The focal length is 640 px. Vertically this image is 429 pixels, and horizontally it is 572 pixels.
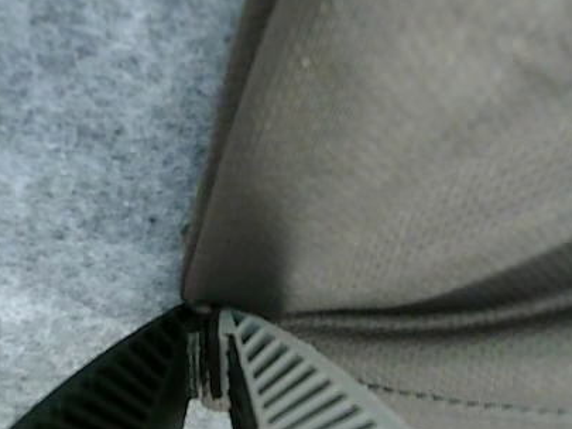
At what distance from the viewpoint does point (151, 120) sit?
9.7 centimetres

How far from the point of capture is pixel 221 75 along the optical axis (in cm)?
9.4

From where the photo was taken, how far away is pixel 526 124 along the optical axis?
4.11 inches

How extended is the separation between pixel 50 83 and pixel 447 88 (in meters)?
0.059

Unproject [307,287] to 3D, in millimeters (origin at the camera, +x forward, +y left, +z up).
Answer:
(118, -4, -13)

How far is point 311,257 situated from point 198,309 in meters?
0.024

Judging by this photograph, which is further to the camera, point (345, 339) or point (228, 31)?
point (345, 339)

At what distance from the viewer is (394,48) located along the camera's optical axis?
0.312ft

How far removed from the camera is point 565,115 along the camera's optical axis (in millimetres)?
104

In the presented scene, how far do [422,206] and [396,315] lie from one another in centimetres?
2.6

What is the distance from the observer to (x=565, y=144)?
0.107 metres

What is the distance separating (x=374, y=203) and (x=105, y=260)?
4.8 centimetres

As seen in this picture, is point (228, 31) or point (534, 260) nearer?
point (228, 31)

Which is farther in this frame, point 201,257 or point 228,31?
point 201,257

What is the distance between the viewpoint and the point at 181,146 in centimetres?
10.0

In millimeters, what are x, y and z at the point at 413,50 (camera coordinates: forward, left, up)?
(96, -19, 24)

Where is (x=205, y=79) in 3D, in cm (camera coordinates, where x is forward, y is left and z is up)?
(9.4, 1.2, 2.0)

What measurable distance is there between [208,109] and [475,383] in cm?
7.8

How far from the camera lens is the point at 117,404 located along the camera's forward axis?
3.71 inches

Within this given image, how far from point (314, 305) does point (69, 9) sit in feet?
0.220

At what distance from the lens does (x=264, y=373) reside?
3.95 inches
